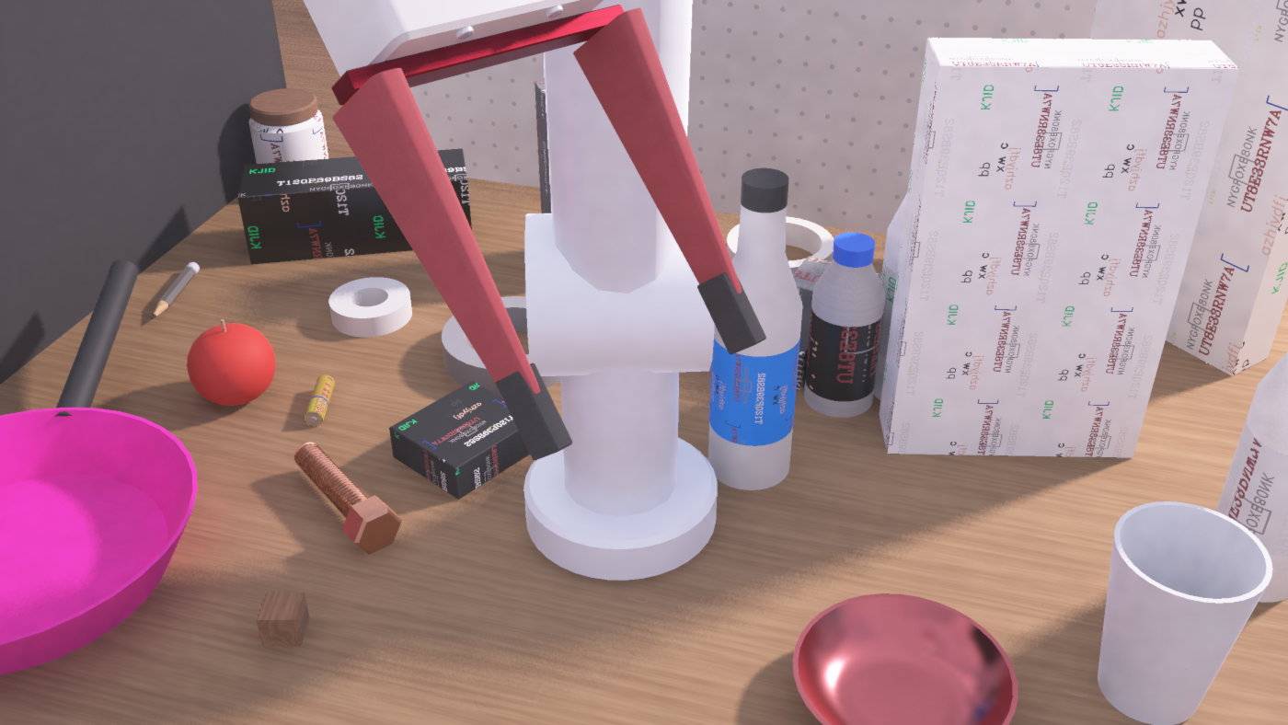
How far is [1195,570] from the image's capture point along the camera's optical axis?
0.734 m

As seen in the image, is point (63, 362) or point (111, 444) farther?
point (63, 362)

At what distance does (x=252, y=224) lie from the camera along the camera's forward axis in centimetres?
115.5

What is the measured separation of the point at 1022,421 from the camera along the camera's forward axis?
919mm

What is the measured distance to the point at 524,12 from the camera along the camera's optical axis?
36.1 centimetres

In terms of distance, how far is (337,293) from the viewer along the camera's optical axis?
1095 mm

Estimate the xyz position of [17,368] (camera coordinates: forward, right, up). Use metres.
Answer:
(1.030, -0.512, -0.005)

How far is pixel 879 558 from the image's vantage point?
2.775 feet

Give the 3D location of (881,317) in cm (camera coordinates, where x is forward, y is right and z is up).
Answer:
(94.4, 17.8, 3.3)

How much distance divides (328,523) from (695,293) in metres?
0.325

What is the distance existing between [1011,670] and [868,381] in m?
0.292

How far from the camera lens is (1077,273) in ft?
2.785

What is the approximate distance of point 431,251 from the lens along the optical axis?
0.343 meters

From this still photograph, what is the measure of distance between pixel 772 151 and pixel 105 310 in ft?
2.776

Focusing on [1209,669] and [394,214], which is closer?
[394,214]

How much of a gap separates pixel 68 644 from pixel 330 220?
506 mm

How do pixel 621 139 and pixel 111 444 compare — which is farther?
pixel 111 444
